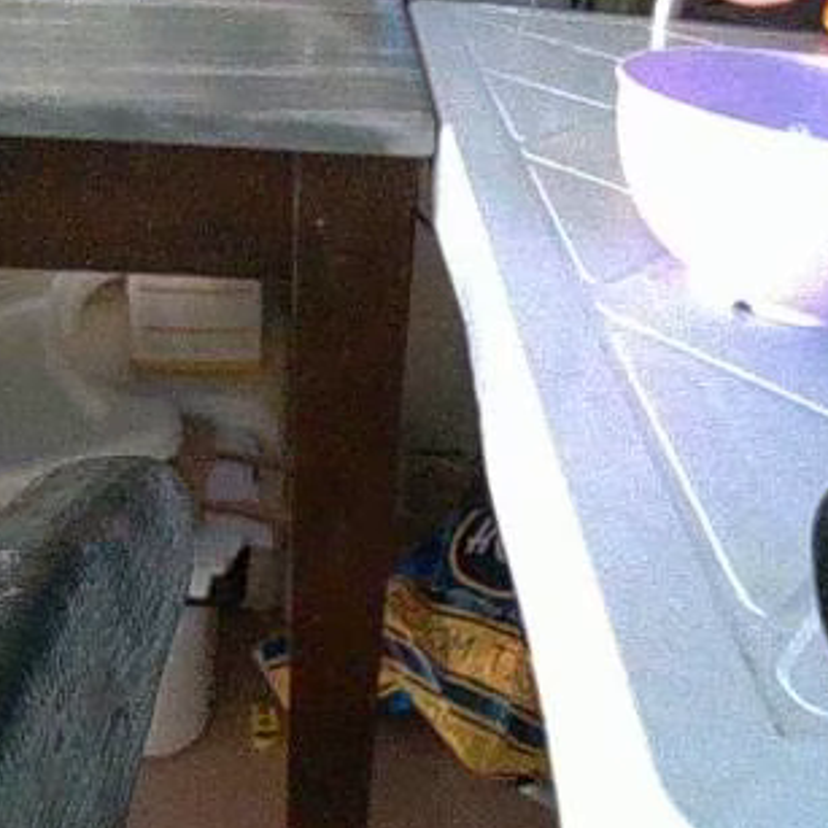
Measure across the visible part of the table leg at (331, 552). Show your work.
True span ≈ 6.0 cm
Edge pixels: (293, 550), (390, 556)
Apparent span = √((390 − 293)² + (556 − 550)²) = 97 px
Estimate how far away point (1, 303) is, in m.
1.181
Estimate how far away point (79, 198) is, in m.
0.537
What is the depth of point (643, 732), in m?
0.186
